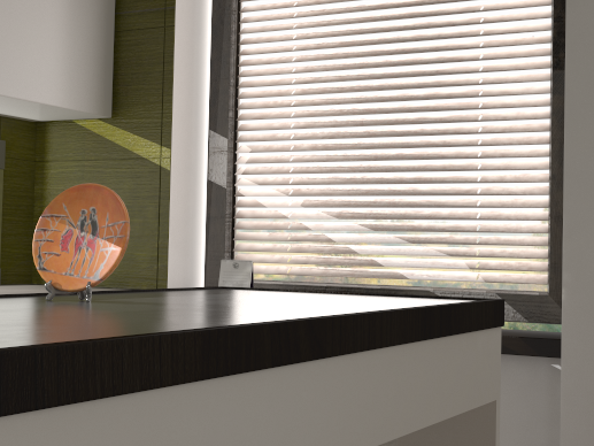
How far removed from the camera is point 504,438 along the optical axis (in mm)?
2639

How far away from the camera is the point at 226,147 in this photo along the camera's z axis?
326 centimetres

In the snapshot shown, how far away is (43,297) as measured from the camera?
5.75 ft

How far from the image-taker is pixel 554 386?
102 inches

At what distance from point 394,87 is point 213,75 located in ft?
2.07

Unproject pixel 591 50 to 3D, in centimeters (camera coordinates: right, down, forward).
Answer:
(71, -42, 245)

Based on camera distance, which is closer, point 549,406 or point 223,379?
point 223,379

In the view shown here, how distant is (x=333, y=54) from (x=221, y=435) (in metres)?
2.17

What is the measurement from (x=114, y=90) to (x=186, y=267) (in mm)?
618

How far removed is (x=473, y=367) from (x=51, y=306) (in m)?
0.79

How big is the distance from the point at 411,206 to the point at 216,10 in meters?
0.93

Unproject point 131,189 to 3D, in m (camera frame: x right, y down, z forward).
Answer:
(-0.53, -0.11, 3.24)

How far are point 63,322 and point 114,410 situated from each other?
0.87 feet

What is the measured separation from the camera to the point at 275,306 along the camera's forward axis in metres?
1.64

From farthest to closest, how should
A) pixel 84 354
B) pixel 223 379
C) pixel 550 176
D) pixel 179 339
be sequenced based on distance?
1. pixel 550 176
2. pixel 223 379
3. pixel 179 339
4. pixel 84 354

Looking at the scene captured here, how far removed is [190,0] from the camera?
10.7ft

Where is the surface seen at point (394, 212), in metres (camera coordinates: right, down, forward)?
(0.29, -0.03, 3.03)

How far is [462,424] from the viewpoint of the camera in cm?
202

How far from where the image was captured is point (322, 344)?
1318 millimetres

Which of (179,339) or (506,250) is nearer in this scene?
(179,339)

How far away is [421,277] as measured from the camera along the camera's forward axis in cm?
296

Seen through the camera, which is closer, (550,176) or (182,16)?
(550,176)

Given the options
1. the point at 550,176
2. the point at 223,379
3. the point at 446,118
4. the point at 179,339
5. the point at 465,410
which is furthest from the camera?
the point at 446,118
